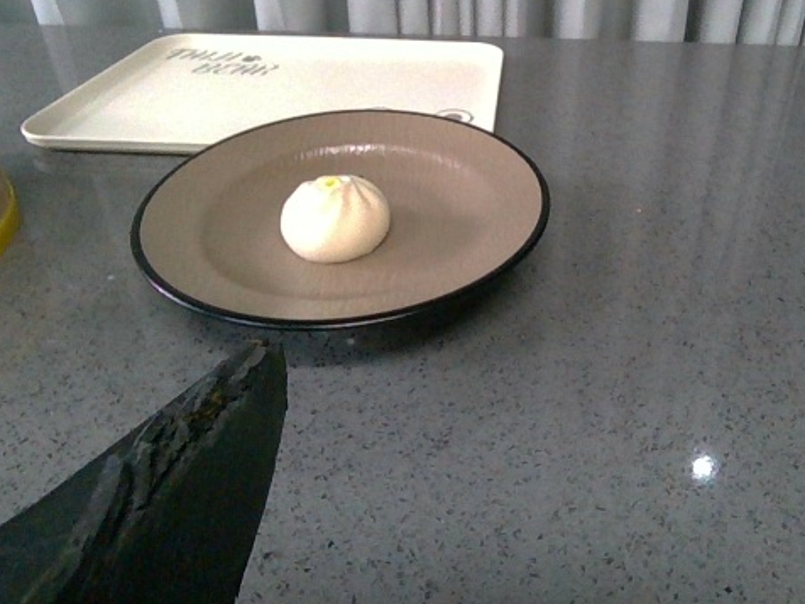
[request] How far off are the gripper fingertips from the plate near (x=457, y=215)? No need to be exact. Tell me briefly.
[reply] Something like 12 inches.
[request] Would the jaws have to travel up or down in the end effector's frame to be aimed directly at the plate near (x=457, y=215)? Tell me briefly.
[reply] It's down.
